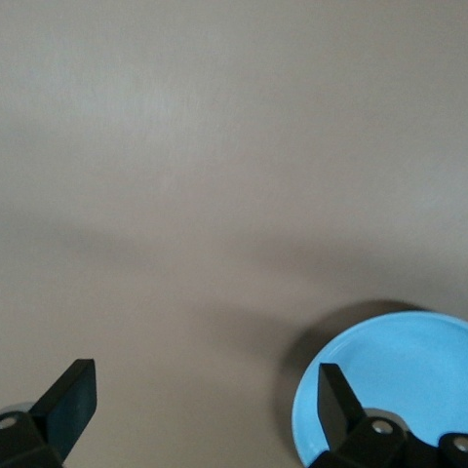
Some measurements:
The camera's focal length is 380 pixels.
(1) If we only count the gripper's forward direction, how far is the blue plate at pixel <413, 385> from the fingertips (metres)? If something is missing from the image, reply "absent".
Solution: 0.171 metres ahead.
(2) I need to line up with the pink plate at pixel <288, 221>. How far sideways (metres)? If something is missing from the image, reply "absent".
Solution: absent
